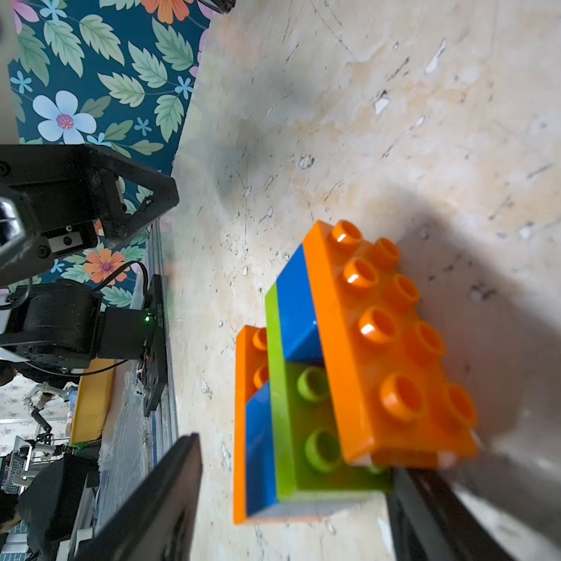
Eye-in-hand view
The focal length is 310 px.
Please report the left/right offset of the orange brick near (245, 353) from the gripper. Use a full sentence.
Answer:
The sideways correction needed to align the end effector with the orange brick near (245, 353) is 1.3 cm to the left.
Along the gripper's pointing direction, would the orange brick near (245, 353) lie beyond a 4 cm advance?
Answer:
no
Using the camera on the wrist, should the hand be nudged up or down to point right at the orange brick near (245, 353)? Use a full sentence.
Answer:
In my own camera frame, to point at the orange brick near (245, 353) I have to go up.
